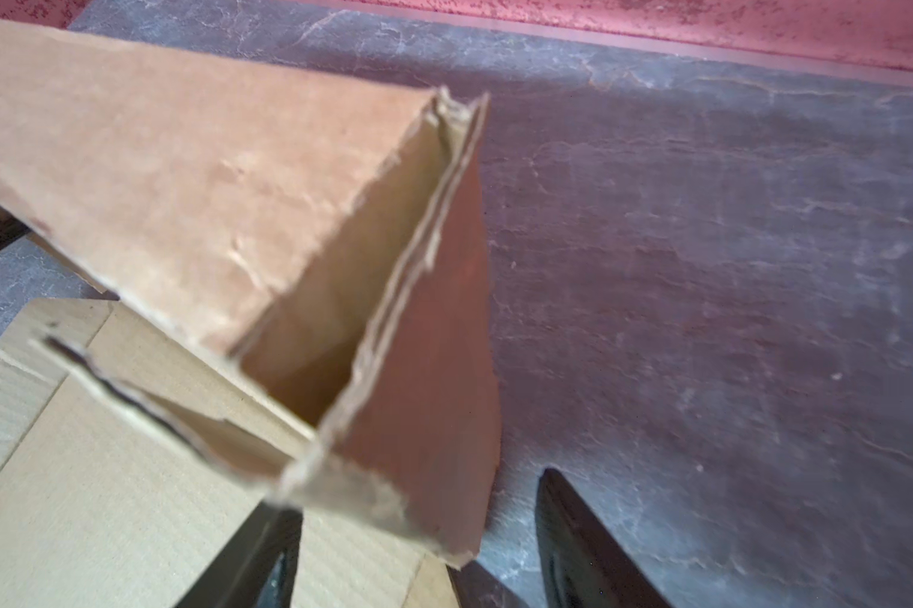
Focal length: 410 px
Question: Quick sanity check: is the cardboard at [265, 199] closer than 30mm to the end effector tips? True or false?
Answer: False

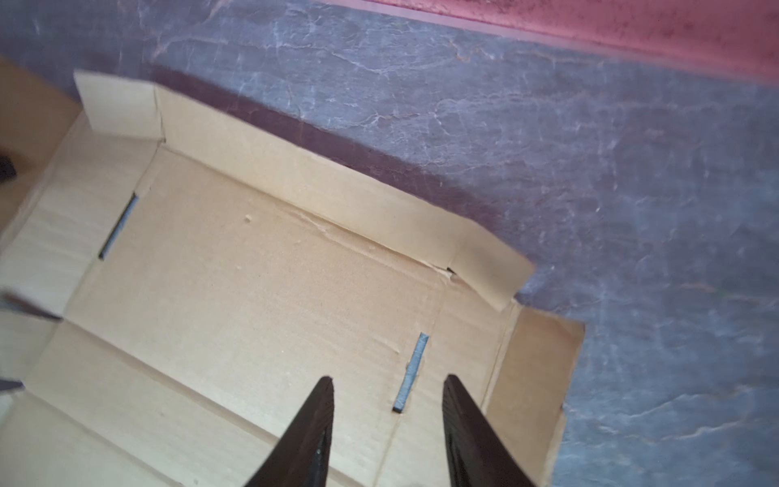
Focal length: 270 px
Question: Quick sanity check: is the cardboard at [277, 272] closer than 400mm to the end effector tips? True or false?
Answer: True

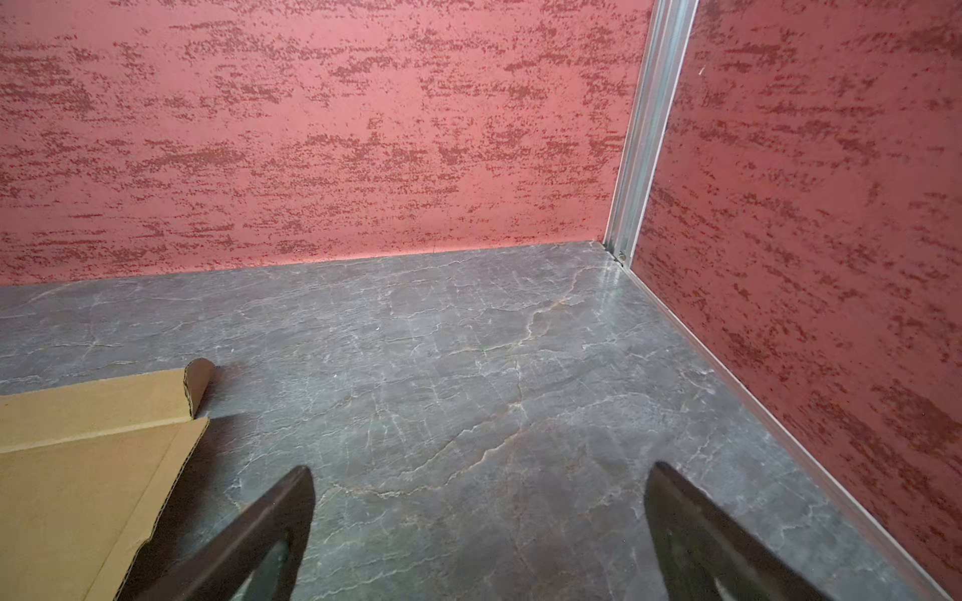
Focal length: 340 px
Question: Quick sanity check: is the cardboard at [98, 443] closer than 100mm to the end effector tips? True or false?
Answer: False

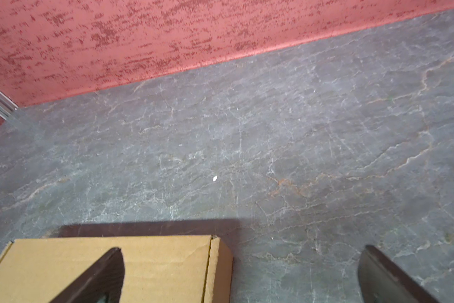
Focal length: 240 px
Question: Quick sanity check: is the box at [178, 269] closer than 280mm to the end effector tips? True or false?
Answer: True

